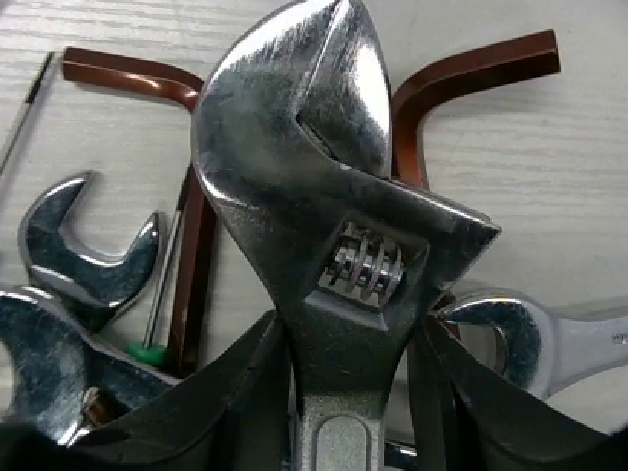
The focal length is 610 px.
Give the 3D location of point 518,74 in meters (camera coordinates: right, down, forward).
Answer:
(0.050, -0.039, 0.145)

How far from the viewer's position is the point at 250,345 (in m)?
0.119

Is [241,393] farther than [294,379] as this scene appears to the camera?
No

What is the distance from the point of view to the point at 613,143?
163 millimetres

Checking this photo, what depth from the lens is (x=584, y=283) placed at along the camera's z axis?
16.7cm

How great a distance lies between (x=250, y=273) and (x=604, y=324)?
9.9 cm

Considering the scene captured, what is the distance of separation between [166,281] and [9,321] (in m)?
0.036

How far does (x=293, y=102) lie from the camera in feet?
0.381

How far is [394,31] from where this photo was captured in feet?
0.505

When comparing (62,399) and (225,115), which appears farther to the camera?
(62,399)

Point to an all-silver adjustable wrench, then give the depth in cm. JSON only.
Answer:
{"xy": [325, 183], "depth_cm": 11.8}

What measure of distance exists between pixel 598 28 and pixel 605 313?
79 millimetres

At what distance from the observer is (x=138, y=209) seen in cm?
15.3

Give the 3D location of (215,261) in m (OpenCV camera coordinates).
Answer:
(-0.025, 0.007, 0.156)

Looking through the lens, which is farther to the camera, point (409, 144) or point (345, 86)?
point (409, 144)

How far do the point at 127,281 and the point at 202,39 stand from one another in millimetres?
62

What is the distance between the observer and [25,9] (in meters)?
0.145

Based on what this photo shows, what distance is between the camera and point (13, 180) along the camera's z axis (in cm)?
14.9
